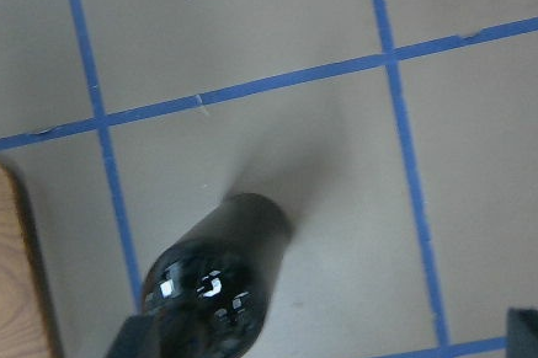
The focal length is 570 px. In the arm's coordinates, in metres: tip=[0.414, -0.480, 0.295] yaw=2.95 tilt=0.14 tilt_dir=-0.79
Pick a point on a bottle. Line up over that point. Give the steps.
Bottle: at (216, 281)
Spot straight below the gripper: (347, 182)
Error right in the picture ~ -0.066 m
Error up in the picture ~ -0.030 m
Picture right, in the arm's axes = (cos(yaw), sin(yaw)) = (cos(2.95), sin(2.95)) = (-0.982, 0.190)
Picture up, in the arm's axes = (-sin(yaw), cos(yaw)) = (-0.190, -0.982)
Move = error right * picture right + error up * picture up = -0.066 * (-0.982, 0.190) + (-0.030) * (-0.190, -0.982) = (0.071, 0.017) m
Goal = tip + move = (0.414, -0.480) + (0.071, 0.017) = (0.485, -0.463) m
Length of the move = sqrt(0.071**2 + 0.017**2) = 0.073 m
Already lined up (within 0.02 m)? 0.073 >= 0.02, so no
